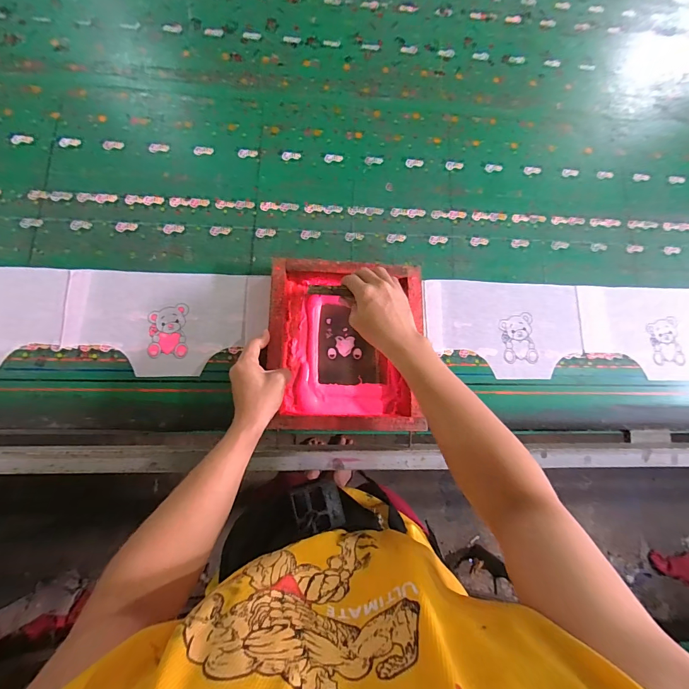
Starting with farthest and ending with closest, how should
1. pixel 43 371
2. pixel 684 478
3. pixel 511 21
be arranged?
pixel 684 478 > pixel 511 21 > pixel 43 371

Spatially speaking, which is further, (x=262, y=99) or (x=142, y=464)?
(x=262, y=99)

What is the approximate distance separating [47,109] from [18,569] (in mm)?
1527

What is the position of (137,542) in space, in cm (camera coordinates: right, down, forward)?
(-21.6, 20.7, 36.8)

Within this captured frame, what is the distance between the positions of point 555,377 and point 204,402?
57.6 cm

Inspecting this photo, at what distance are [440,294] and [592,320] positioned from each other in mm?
275

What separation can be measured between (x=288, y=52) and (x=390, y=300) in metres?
0.567

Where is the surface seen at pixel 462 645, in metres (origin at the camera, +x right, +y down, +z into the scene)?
(0.082, 0.208, 0.243)

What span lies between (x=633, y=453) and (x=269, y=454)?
0.601 metres

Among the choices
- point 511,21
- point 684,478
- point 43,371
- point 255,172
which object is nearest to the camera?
point 43,371

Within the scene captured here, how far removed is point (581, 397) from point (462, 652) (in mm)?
481

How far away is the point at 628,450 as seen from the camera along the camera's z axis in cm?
58.9

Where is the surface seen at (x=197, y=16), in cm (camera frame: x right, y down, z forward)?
(-28.0, -62.3, 66.9)

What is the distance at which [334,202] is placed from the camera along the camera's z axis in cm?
62.5

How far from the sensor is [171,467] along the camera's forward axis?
0.543 m

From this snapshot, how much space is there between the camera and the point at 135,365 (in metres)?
0.549

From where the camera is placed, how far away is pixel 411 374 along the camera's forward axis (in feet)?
1.451

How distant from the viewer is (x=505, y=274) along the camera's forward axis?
62.9 centimetres

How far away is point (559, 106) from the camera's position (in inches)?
27.24

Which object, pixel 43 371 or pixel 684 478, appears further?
pixel 684 478

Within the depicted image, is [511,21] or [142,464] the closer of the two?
[142,464]

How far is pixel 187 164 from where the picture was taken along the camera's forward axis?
2.045 feet

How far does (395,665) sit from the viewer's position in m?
0.233
